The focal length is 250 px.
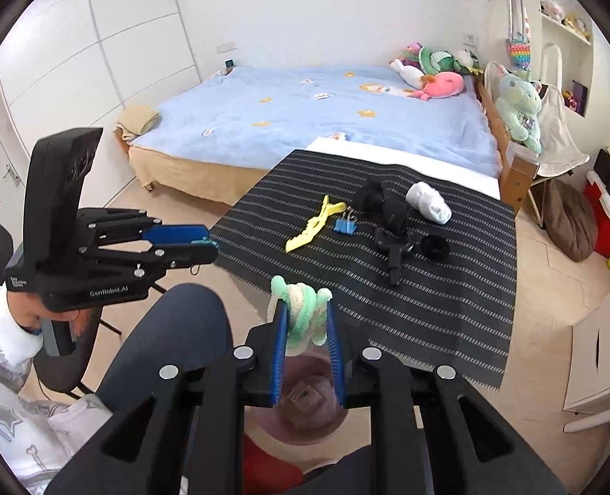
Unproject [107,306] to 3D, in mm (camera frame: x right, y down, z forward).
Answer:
(-982, 298, 904)

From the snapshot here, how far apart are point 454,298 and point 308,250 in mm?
185

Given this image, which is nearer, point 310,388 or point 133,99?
point 310,388

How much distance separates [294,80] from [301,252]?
1372 mm

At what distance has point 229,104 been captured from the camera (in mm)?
1085

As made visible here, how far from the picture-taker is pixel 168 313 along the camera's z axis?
0.302 meters

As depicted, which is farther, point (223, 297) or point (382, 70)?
point (382, 70)

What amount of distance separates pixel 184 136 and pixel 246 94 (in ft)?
1.796

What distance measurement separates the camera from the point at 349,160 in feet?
1.405

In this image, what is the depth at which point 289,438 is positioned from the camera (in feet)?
1.302

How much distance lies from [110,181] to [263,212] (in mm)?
1974

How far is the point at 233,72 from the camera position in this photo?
1.551 m

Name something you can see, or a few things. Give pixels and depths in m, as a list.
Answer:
- blue-quilted bed (305, 108): 0.849 m
- scrunchie (303, 307): 0.120 m

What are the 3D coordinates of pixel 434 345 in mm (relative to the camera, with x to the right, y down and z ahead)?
(127, 97, 203)

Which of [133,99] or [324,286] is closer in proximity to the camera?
[324,286]

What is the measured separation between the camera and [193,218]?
116.6cm

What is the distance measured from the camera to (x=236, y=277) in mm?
297

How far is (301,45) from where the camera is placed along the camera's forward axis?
130.3 cm
